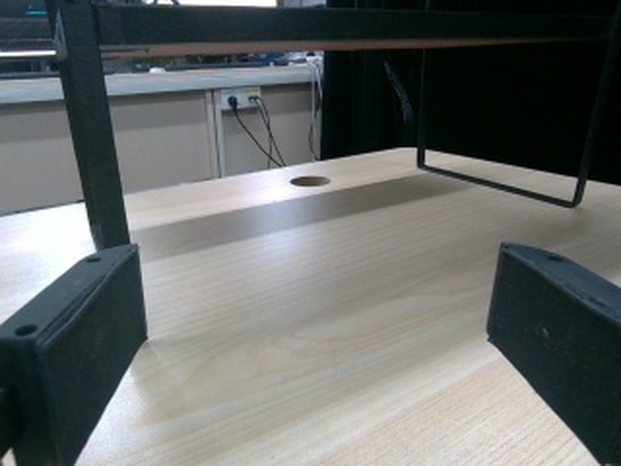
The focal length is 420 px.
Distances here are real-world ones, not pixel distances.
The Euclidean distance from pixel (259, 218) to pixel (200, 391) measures 17.1 cm.
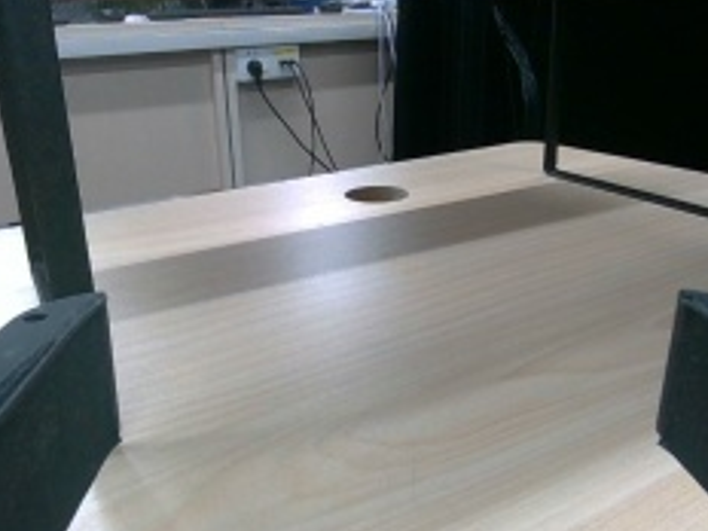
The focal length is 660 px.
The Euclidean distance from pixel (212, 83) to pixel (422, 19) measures 51.0 cm.
